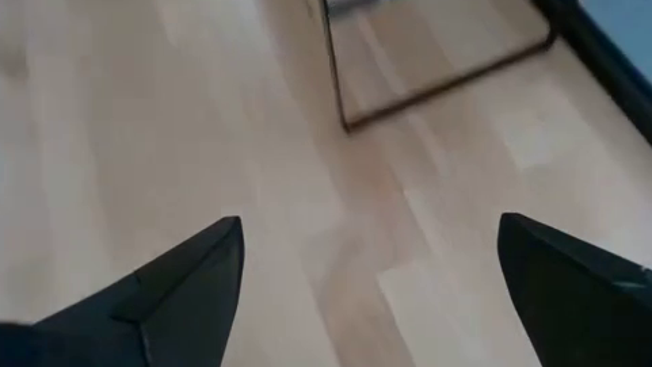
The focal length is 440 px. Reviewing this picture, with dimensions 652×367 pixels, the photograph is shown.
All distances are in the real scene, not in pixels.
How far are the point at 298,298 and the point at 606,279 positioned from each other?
0.272 m

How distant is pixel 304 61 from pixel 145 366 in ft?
1.223

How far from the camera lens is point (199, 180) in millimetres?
372

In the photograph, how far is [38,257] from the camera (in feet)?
1.181

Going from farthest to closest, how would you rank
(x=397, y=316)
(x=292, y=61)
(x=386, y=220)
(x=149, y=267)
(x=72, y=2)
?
(x=72, y=2), (x=292, y=61), (x=386, y=220), (x=397, y=316), (x=149, y=267)

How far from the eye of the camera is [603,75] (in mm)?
361

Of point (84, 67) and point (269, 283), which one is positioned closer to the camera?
point (269, 283)

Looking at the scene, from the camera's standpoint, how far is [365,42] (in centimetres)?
40.8

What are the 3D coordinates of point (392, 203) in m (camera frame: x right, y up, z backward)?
(0.052, -0.016, -0.347)

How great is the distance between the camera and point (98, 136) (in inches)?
15.72

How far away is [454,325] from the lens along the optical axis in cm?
30.9

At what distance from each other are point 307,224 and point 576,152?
0.221 metres

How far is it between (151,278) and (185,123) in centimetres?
34.3

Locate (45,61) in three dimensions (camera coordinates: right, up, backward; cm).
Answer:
(-28.3, 12.3, -44.1)

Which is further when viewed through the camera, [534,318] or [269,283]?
[269,283]

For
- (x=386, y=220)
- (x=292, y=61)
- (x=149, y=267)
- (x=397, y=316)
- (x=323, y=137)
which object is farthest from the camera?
(x=292, y=61)

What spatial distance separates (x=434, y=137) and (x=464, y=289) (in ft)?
0.405

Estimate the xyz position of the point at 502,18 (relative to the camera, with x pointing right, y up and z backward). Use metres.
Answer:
(0.164, 0.154, -0.403)

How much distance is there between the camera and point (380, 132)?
0.372 metres

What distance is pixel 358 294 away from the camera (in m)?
0.324

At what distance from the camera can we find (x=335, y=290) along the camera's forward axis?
0.327 m

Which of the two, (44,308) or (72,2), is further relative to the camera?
(72,2)

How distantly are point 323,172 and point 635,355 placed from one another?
30.2 cm
